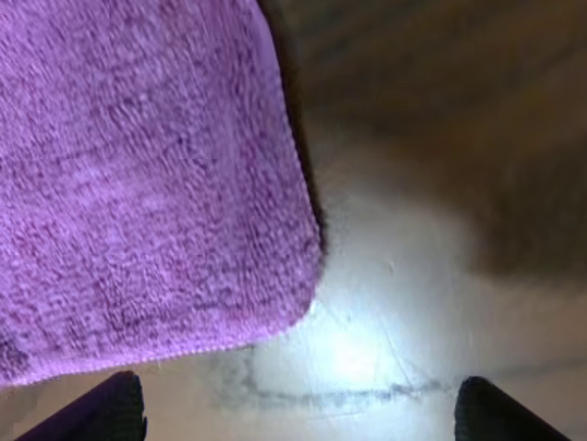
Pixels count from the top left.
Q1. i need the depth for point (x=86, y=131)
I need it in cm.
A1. 12.3 cm

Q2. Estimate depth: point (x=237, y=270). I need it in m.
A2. 0.122 m

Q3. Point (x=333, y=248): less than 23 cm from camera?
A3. Yes

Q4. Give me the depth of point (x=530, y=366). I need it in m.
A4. 0.119 m

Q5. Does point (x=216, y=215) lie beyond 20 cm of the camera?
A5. No

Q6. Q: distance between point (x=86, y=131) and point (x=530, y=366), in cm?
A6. 12.6 cm

